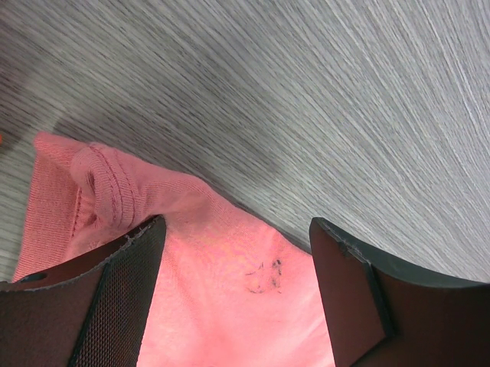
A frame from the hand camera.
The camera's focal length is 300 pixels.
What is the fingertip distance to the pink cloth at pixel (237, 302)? 67 mm.
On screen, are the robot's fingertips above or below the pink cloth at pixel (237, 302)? Above.
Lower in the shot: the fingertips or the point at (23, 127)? The fingertips.
